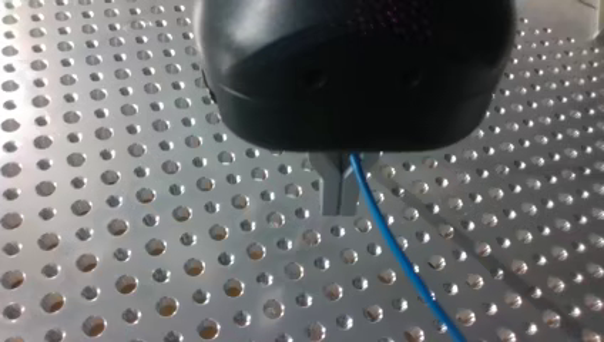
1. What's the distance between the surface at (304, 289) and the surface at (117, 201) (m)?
0.10 metres.
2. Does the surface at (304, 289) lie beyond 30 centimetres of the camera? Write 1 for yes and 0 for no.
0
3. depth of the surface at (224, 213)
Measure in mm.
212 millimetres.
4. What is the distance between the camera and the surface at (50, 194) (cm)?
20 centimetres.
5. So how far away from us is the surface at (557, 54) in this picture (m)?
0.34 metres.
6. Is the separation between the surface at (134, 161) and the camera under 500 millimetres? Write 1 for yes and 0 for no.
1
